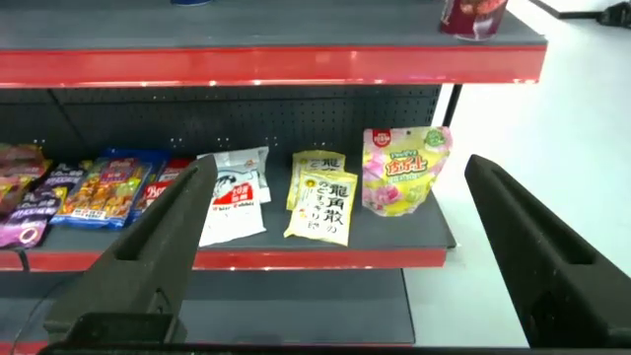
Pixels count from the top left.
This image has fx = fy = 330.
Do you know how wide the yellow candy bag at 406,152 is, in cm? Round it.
16 cm

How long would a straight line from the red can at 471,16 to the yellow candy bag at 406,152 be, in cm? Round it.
31 cm

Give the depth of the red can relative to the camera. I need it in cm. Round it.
35 cm

